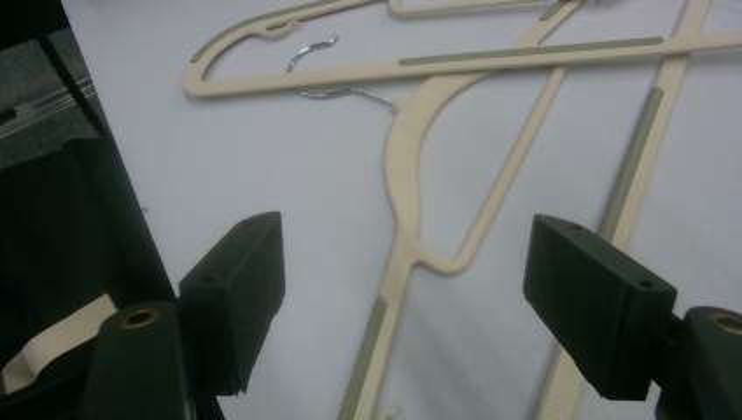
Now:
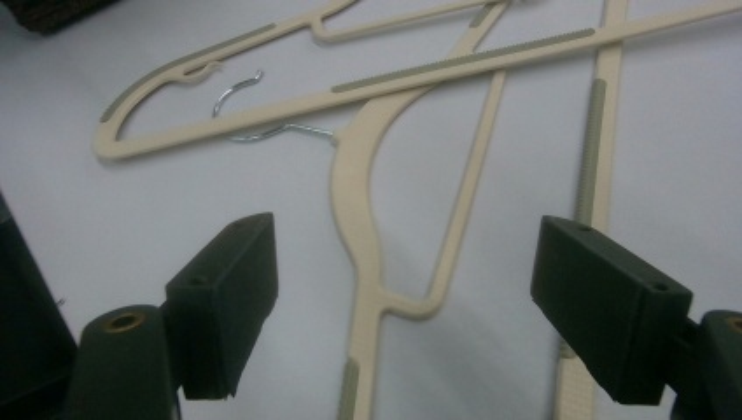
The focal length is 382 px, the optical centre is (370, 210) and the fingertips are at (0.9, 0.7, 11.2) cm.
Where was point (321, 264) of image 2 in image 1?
[367, 214]
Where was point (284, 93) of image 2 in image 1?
[354, 59]
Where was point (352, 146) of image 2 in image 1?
[409, 116]
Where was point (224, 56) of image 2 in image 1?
[305, 18]
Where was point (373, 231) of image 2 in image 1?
[417, 194]
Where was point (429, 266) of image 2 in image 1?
[462, 232]
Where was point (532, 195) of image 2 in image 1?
[570, 186]
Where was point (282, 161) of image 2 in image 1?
[344, 121]
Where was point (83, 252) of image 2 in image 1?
[166, 172]
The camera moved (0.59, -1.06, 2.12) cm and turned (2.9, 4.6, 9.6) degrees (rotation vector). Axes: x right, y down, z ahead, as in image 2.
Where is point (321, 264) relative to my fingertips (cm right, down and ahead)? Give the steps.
Same point in image 1: (367, 214)
Lens distortion: small
With the camera's turn undone = (367, 214) rotated by (-2.9, -4.6, -9.6) degrees = (339, 236)
Disparity in y = 236 − 264 = -28 px
Pixels from centre = 236 − 210 = 26 px
Depth = (focal length × move down − pixels from centre × move ahead) / disparity = (382 × (-1.06) − 26 × 2.12) / (-28) = (-404.92 − 55.12) / (-28) = -460.04 / (-28) = 16.4 cm
Right of the camera = (x − centre x) × depth / focal length = (321 − 370) × 16.4 / 382 = -2.1 cm
Down from the camera = (y − centre y) × depth / focal length = (264 − 210) × 16.4 / 382 = 2.3 cm
Offset = (right, down, depth) − fingertips = (-2.1, 2.3, 16.4) − (0.9, 0.7, 11.2) = (-3.0, 1.6, 5.2) cm
Between the fingers? no
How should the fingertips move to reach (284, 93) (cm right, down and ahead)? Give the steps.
Same point in image 1: (354, 59)
Lens distortion: small
With the camera's turn undone = (354, 59) rotated by (-2.9, -4.6, -9.6) degrees = (301, 87)
Disparity in x = 301 − 284 = 17 px
Pixels from centre = 301 − 370 = -69 px
Depth = (focal length × move right − pixels from centre × move ahead) / disparity = (382 × 0.59 − (-69) × 2.12) / 17 = (225.38 − (-146.28)) / 17 = 371.66 / 17 = 21.9 cm
Right of the camera = (x − centre x) × depth / focal length = (284 − 370) × 21.9 / 382 = -4.9 cm
Down from the camera = (y − centre y) × depth / focal length = (93 − 210) × 21.9 / 382 = -6.7 cm
Offset = (right, down, depth) − fingertips = (-4.9, -6.7, 21.9) − (0.9, 0.7, 11.2) = (-5.8, -7.4, 10.7) cm
Between the fingers? no
